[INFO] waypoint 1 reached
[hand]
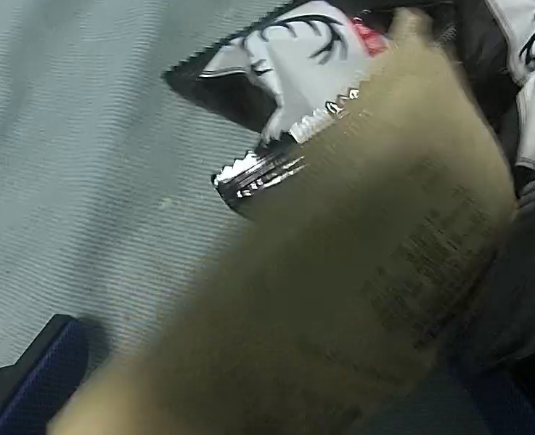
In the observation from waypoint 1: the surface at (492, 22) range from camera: 9.3 cm
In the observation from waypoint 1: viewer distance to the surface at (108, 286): 11.5 cm
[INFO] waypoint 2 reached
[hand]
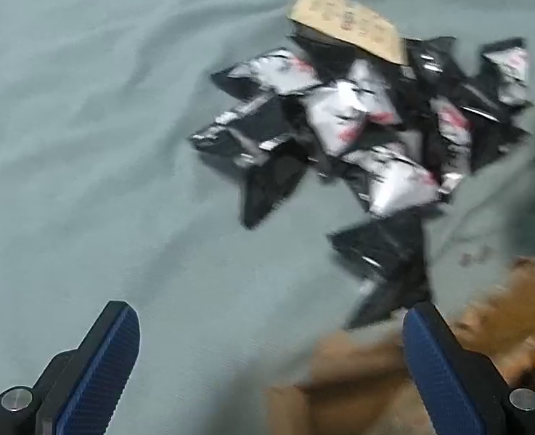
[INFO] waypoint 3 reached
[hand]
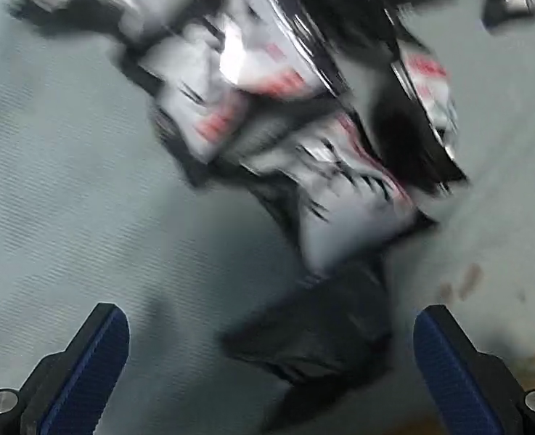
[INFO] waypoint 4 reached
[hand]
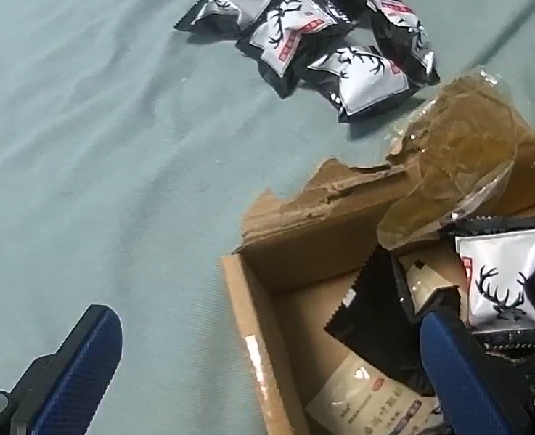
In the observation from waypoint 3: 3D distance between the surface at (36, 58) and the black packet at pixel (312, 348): 13.2 cm
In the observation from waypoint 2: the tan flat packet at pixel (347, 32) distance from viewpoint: 25.8 cm
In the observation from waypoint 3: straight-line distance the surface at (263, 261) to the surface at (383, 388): 6.6 cm
